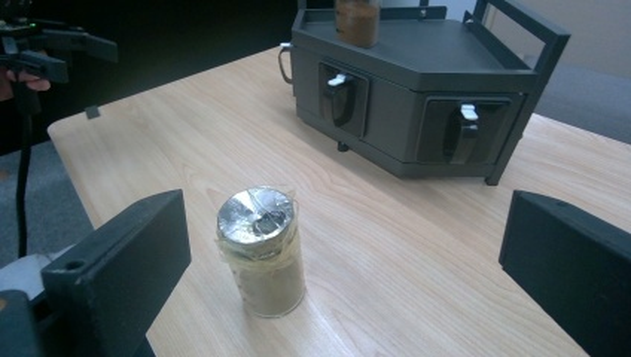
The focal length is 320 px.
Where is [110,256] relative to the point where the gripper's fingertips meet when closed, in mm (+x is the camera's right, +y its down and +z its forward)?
(-48, 9, -50)

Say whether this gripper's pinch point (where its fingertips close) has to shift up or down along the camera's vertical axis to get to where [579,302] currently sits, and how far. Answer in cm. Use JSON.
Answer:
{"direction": "down", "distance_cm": 2.0}

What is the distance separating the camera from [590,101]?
1.882 m

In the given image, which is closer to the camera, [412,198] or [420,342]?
[420,342]

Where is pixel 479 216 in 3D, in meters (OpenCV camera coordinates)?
(0.207, 0.048, 0.405)

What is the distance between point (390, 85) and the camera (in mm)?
389

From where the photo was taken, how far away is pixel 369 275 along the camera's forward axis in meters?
0.348

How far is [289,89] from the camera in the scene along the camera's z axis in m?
0.698

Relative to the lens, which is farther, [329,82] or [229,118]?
[229,118]

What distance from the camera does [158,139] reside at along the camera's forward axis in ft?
1.883

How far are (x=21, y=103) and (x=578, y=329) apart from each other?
67.4cm

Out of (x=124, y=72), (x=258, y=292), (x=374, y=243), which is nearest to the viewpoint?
(x=258, y=292)

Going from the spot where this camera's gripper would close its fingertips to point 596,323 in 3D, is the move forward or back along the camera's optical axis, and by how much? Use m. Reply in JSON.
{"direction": "back", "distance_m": 0.046}

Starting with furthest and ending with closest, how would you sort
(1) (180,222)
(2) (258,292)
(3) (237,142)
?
1. (3) (237,142)
2. (2) (258,292)
3. (1) (180,222)

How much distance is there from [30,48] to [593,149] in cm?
84.0

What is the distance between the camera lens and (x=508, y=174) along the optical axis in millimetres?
461

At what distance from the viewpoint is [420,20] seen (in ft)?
1.845

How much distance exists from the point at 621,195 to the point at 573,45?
125.9cm

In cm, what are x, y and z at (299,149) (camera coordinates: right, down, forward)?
(-2.5, -4.7, 52.9)

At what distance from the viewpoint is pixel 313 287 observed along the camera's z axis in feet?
1.120

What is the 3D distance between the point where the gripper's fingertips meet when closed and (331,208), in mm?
315

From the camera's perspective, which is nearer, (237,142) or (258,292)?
(258,292)

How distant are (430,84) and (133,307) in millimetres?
360

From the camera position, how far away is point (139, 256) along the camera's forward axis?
7.0 centimetres

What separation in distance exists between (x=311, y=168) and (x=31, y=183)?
67.10 inches

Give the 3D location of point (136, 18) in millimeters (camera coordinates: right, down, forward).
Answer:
(-415, -371, 745)

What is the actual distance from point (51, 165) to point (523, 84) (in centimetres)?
203.8
